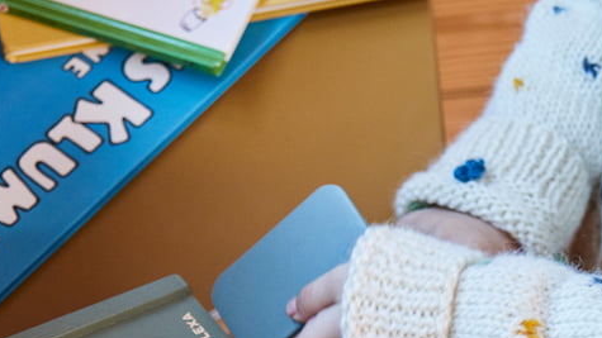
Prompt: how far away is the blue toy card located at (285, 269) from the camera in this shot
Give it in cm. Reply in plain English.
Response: The camera is separated from the blue toy card located at (285, 269) by 82.0 centimetres.

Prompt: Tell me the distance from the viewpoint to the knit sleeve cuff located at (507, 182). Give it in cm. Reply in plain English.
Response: The depth of the knit sleeve cuff located at (507, 182) is 90.3 centimetres.

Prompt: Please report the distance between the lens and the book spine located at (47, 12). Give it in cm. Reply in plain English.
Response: Measured from the camera, the book spine located at (47, 12) is 91.6 centimetres away.

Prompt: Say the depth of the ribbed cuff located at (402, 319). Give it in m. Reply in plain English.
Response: The distance from the camera to the ribbed cuff located at (402, 319) is 0.796 metres.

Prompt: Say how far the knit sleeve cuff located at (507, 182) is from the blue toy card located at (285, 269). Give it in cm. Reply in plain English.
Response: A straight line from the knit sleeve cuff located at (507, 182) to the blue toy card located at (285, 269) would be 14.9 centimetres long.

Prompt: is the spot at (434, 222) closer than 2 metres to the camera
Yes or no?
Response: Yes

